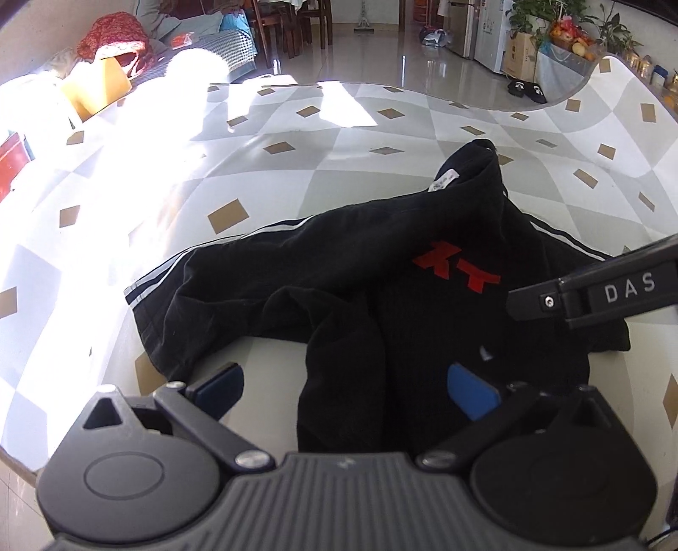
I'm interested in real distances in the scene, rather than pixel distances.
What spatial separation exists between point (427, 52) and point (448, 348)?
325.5 centimetres

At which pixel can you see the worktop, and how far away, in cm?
(382, 127), 51.7 cm

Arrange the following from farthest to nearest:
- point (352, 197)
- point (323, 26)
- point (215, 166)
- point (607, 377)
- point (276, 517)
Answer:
point (323, 26), point (215, 166), point (352, 197), point (607, 377), point (276, 517)

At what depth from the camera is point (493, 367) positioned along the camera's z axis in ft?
0.686

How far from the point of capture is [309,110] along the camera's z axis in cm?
58.1

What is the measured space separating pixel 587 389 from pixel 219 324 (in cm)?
23.9

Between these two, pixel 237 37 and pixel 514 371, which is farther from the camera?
pixel 237 37

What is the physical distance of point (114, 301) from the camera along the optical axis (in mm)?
295

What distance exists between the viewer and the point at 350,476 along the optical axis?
0.055 metres

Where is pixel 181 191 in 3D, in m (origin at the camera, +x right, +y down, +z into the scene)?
(-0.240, -0.147, 0.400)

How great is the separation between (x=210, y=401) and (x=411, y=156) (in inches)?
16.80

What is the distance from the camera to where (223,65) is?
128.2cm

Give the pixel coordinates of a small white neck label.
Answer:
[443, 181]

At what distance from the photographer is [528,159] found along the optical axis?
1.381 ft

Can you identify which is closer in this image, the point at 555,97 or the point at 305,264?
the point at 305,264

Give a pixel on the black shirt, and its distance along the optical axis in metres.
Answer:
[339, 276], 0.239 metres

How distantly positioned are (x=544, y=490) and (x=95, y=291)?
470 mm

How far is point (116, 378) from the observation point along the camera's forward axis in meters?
0.227

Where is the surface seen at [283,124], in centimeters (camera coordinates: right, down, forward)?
(-12.3, -32.8, 54.8)

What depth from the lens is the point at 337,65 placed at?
1.962 meters
